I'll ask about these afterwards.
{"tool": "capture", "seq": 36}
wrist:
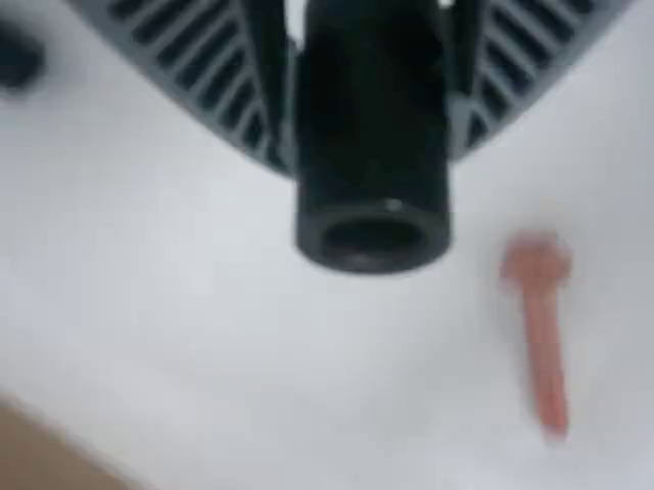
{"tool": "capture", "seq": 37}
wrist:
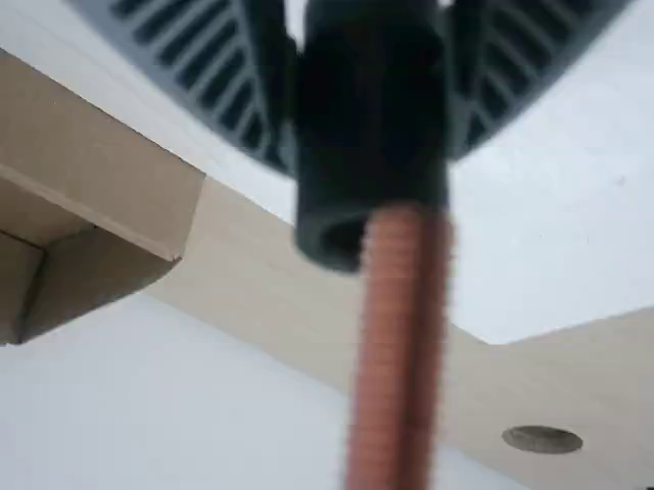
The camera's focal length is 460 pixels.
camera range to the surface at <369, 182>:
11.8 centimeters
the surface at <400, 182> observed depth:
11.7 centimeters
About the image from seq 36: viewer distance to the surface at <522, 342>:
26.5 centimeters
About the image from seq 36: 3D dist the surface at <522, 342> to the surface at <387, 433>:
9.3 centimeters
